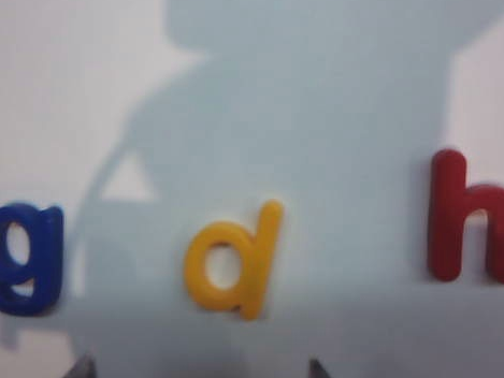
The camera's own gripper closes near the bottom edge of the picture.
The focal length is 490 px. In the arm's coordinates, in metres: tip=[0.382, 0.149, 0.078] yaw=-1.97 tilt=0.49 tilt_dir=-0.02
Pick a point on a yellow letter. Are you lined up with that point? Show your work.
Yellow letter: pixel (245, 294)
Where the gripper would land: (240, 307)
Offset right in the picture ≈ 0.001 m
Offset up in the picture ≈ 0.004 m
Picture right, in the arm's axes = (cos(yaw), sin(yaw)) = (cos(-1.97), sin(-1.97)) = (-0.389, -0.921)
Picture up, in the arm's axes = (-sin(yaw), cos(yaw)) = (0.921, -0.389)
Move = offset right × picture right + offset up × picture up = 0.001 × (-0.389, -0.921) + 0.004 × (0.921, -0.389) = (0.003, -0.002) m
Target = tip + move = (0.382, 0.149) + (0.003, -0.002) = (0.385, 0.147) m
Distance to move = √(0.003² + (-0.002)²) = 0.004 m
Lined up (within 0.02 m)? 0.004 < 0.02, so yes
